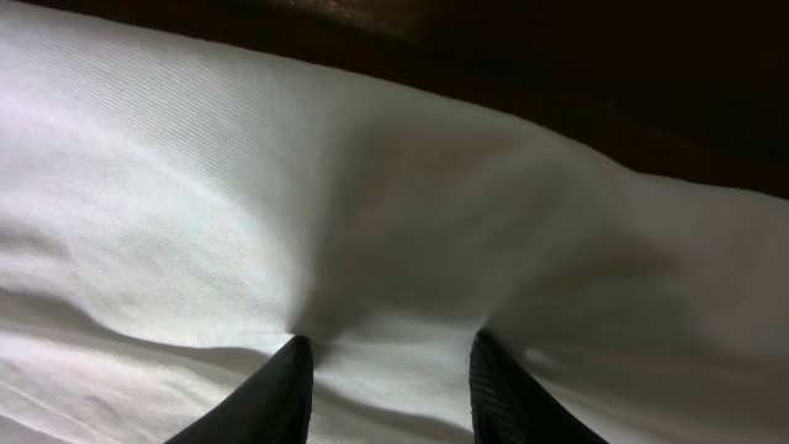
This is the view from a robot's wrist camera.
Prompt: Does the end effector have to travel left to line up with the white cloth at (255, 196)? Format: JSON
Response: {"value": true}

